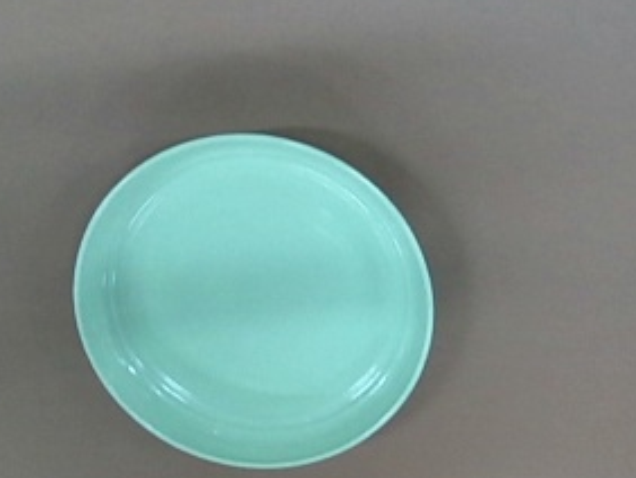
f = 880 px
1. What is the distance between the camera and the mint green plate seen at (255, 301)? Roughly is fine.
Looks like 51 centimeters.
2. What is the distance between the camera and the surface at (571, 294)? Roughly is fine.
Looks like 49 centimeters.
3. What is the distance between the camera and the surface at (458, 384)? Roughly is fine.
Looks like 51 centimeters.
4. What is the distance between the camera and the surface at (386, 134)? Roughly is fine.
Looks like 47 centimeters.
